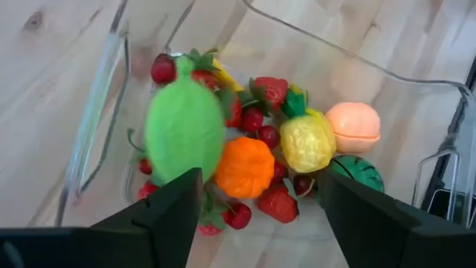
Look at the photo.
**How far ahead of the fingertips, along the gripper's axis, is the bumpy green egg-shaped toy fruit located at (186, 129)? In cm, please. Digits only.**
3.5

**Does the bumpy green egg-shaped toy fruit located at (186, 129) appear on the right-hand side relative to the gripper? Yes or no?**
No.

